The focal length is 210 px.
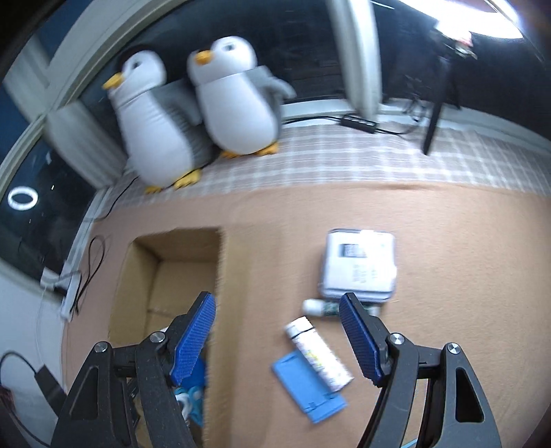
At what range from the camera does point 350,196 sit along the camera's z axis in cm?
25.0

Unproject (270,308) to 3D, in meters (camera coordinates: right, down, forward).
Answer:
(-0.007, 0.073, 0.217)

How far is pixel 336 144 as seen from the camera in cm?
30.6

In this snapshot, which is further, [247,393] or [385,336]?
[247,393]

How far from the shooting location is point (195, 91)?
271 millimetres

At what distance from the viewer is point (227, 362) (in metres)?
0.172

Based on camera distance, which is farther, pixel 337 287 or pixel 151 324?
pixel 151 324

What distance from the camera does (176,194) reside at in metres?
0.366

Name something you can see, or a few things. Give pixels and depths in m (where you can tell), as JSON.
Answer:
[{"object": "blue flat card", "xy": [307, 391], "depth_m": 0.163}, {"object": "small bottle", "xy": [322, 307], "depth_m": 0.189}, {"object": "white tube", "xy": [319, 350], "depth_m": 0.174}, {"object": "clear case", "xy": [358, 264]}]

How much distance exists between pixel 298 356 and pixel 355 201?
186 millimetres

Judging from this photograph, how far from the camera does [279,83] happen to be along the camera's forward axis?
0.793 feet

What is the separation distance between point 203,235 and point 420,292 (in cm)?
23.6

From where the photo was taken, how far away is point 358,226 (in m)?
0.231

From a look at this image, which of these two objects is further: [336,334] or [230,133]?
[230,133]

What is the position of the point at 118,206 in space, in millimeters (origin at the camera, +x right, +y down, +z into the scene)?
(-416, -86, 443)

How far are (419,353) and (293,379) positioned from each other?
148mm

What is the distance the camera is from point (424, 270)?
184 millimetres

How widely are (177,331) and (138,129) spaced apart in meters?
0.358
